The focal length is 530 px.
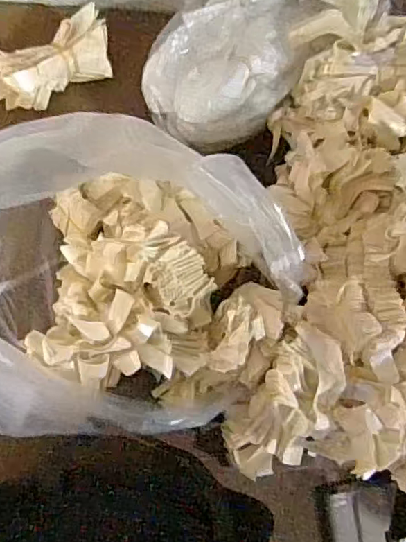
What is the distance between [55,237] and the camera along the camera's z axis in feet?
2.446

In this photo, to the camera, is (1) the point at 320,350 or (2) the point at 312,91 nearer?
(1) the point at 320,350

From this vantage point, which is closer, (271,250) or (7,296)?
(271,250)

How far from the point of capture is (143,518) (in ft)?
1.626

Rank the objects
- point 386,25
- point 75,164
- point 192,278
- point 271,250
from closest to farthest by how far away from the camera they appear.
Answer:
1. point 75,164
2. point 271,250
3. point 192,278
4. point 386,25

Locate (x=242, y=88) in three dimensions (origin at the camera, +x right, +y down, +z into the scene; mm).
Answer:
(51, -242, 730)

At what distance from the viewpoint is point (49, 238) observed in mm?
740

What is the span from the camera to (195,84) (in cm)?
71.7

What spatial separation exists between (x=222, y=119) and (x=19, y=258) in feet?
1.084

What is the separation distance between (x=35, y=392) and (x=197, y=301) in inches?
8.96

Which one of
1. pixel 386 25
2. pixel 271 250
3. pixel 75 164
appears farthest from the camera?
pixel 386 25

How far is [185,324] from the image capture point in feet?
2.163

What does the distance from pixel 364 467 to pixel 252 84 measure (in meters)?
0.497

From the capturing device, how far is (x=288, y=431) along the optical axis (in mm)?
631

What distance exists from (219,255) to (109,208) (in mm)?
161

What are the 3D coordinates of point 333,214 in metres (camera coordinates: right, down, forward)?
(0.172, -0.074, 0.730)

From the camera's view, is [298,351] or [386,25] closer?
[298,351]

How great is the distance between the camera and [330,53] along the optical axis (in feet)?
2.364

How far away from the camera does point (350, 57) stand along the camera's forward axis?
71.6 cm

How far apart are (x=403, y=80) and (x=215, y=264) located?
0.333 m

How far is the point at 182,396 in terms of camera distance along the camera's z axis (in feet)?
2.241

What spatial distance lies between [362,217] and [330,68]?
19.6 cm

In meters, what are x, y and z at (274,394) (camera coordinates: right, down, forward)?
(0.082, 0.144, 0.623)
